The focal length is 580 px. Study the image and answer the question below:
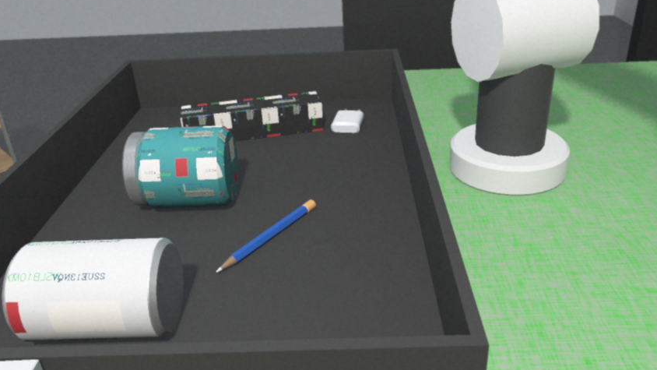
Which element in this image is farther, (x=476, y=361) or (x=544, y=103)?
(x=544, y=103)

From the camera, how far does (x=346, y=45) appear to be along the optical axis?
2268 mm

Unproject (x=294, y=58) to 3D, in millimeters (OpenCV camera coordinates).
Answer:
(-49, -185, 852)

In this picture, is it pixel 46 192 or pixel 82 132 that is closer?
pixel 46 192

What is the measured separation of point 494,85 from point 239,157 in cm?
31.5

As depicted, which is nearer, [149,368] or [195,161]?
[149,368]

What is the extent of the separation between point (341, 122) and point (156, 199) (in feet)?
0.908

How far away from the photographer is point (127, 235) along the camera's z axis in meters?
0.578

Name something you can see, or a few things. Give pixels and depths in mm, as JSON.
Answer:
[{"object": "box", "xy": [259, 115], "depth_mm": 755}, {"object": "can", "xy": [93, 290], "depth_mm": 408}, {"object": "plug", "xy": [347, 121], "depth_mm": 763}, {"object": "pencil", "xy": [268, 235], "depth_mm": 551}]

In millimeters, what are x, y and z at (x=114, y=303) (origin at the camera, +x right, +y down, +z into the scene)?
(-149, 82, 407)

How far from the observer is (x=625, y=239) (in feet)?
1.763

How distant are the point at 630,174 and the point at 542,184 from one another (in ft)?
0.383

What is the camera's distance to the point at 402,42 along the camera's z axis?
2255mm

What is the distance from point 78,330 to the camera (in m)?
0.417

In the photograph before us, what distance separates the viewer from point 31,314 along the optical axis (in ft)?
1.347

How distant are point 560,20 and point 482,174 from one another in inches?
6.63

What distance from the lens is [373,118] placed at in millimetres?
810

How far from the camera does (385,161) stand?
69.2 centimetres
